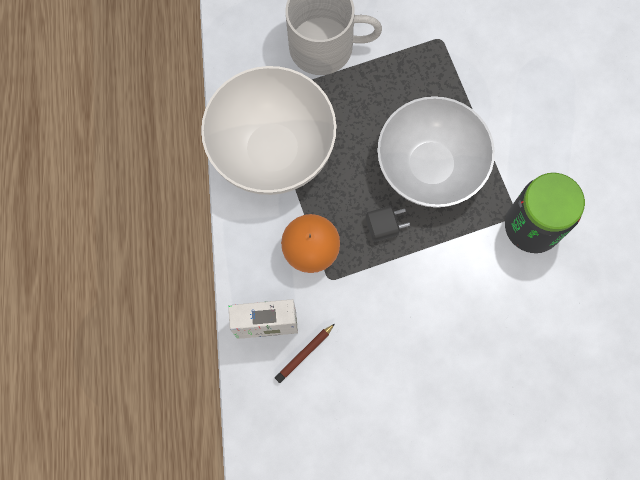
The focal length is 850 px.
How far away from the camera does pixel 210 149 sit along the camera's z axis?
1.060 meters

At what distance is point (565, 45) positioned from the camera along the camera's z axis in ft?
3.762

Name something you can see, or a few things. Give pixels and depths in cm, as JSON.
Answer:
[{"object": "pen", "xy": [303, 354], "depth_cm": 103.7}, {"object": "bowl", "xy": [436, 151], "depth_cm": 110.6}]

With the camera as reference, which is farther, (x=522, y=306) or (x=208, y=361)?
(x=208, y=361)

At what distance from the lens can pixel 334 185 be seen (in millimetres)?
1101

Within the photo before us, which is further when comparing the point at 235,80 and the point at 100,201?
the point at 100,201

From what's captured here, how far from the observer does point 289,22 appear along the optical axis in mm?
1056

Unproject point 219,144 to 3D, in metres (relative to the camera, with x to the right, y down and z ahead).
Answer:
(-0.128, -0.122, 1.086)

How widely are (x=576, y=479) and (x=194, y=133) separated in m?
1.237

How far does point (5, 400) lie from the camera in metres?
1.810

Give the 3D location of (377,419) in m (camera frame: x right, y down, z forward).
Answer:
(0.069, 0.217, 1.027)

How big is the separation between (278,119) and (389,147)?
15.2cm

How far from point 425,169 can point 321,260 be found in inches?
7.67

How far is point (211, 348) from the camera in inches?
72.14

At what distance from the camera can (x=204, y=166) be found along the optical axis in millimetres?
1935

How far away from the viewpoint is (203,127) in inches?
41.20

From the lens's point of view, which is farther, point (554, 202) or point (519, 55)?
point (519, 55)

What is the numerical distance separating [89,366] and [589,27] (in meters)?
1.227
